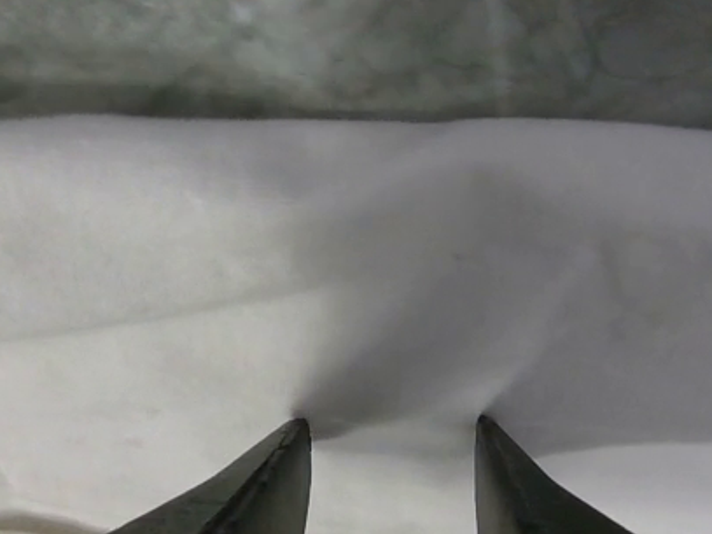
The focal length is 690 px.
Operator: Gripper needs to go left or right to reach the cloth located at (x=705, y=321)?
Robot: right
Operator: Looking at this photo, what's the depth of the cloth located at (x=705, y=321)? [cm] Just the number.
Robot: 11.8
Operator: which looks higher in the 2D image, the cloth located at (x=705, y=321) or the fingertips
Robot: the cloth located at (x=705, y=321)
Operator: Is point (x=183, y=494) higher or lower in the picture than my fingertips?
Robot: lower
